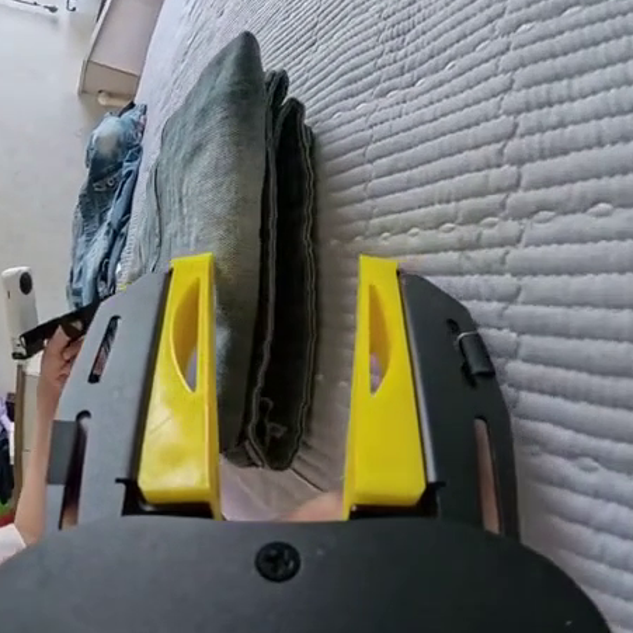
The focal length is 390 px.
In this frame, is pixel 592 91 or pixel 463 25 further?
pixel 463 25

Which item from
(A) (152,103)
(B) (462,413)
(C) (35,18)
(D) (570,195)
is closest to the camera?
(B) (462,413)

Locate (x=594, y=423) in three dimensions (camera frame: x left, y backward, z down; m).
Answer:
(-0.077, -0.094, 0.032)

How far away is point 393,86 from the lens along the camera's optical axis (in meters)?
0.168

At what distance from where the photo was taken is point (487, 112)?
0.408ft

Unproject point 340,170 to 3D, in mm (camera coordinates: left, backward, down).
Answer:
(-13, -196, -75)

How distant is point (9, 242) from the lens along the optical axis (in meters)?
1.476

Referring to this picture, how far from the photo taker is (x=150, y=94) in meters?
0.979

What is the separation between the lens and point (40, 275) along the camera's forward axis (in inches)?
62.55

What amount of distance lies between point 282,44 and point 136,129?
877mm

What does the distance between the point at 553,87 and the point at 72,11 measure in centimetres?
241.0

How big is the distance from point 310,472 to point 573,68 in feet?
0.691

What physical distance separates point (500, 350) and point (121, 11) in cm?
205.4

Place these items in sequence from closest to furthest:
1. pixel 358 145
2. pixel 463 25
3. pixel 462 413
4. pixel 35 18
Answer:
pixel 462 413 → pixel 463 25 → pixel 358 145 → pixel 35 18

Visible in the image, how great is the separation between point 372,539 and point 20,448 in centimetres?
164.2

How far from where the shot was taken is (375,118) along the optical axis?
0.579 ft

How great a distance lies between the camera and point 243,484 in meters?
0.270

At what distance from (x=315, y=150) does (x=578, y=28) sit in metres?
0.154

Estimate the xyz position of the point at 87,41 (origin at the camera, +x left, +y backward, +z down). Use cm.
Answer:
(120.2, -151.3, -141.0)

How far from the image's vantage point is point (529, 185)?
0.113 metres

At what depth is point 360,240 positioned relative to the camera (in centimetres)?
17.9

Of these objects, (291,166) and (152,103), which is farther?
(152,103)

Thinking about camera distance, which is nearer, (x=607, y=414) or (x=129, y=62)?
(x=607, y=414)
